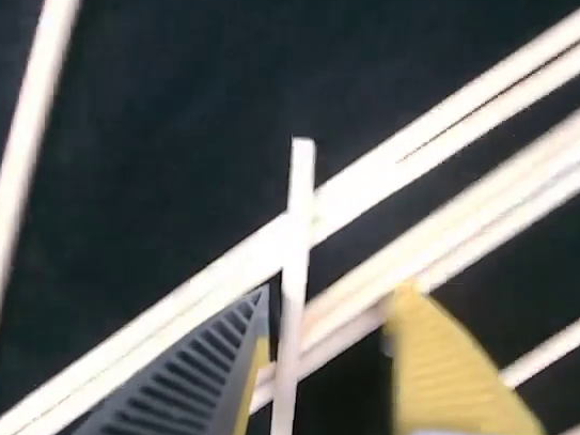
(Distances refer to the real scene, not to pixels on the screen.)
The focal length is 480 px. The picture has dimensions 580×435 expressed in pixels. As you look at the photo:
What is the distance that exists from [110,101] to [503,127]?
0.106 m

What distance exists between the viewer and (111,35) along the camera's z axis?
0.421 feet

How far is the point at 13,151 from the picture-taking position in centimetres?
13.6

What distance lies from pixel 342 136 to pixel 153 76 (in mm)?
53

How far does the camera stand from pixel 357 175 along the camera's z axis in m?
0.135

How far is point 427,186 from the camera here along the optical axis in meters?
0.134

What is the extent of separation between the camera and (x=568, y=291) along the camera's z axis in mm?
138

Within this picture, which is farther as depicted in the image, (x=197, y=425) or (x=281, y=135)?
(x=281, y=135)

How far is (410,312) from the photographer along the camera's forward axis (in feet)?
0.385

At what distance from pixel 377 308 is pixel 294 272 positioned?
0.091 feet

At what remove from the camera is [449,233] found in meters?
0.135

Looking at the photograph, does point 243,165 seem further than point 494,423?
Yes

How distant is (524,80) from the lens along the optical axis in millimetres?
127

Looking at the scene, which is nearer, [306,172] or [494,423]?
[494,423]

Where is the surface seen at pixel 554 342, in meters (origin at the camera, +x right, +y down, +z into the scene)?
(0.079, 0.037, 0.141)

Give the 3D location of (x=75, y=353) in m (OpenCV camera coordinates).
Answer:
(-0.066, 0.042, 0.151)

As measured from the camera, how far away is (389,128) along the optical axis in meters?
0.132

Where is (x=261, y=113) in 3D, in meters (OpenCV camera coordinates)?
(-0.008, -0.028, 0.133)

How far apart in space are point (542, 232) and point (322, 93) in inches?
2.86

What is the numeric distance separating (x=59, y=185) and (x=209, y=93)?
5.0cm
